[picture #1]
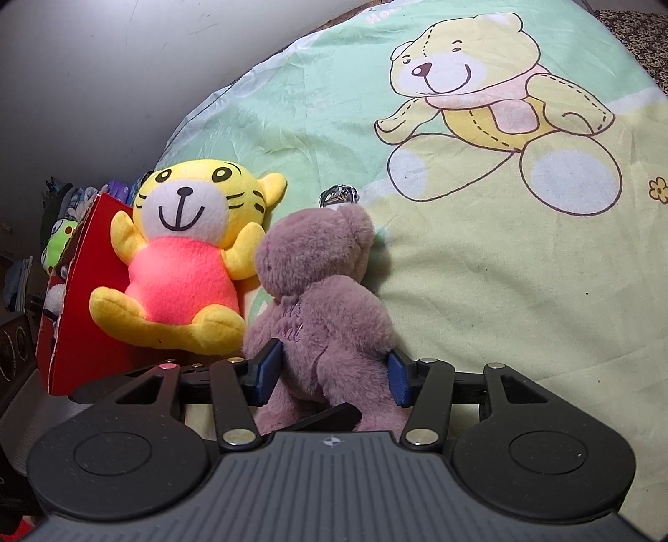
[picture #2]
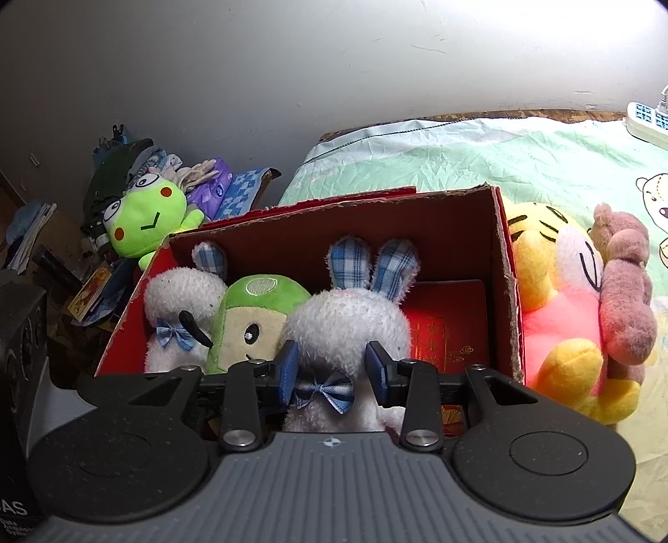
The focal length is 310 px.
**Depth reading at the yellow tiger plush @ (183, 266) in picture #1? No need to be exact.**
~21cm

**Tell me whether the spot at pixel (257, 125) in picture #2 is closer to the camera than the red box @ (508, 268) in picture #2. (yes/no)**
No

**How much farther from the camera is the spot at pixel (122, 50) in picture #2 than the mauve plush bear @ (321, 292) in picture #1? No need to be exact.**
36cm

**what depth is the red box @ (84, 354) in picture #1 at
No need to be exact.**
~18cm

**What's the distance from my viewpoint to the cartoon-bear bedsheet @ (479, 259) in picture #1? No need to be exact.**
~16cm

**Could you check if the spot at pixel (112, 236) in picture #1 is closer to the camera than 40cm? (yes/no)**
Yes

